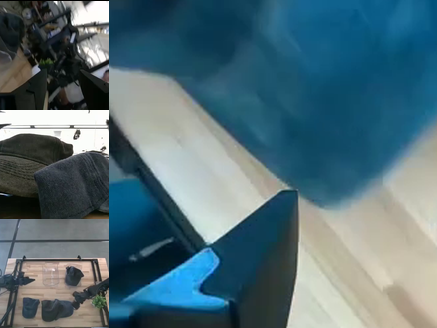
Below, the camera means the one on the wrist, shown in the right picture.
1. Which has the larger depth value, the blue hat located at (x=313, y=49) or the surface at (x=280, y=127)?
The farther one is the surface at (x=280, y=127).
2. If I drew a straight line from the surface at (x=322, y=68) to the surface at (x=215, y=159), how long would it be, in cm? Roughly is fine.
That's roughly 11 centimetres.
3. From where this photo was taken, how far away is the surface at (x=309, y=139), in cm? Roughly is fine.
Roughly 19 centimetres from the viewpoint.
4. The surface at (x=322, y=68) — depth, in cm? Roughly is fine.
Roughly 17 centimetres.
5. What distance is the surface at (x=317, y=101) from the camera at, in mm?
Estimated at 179 millimetres.
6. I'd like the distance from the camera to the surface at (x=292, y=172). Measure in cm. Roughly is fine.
I'd say 20 centimetres.
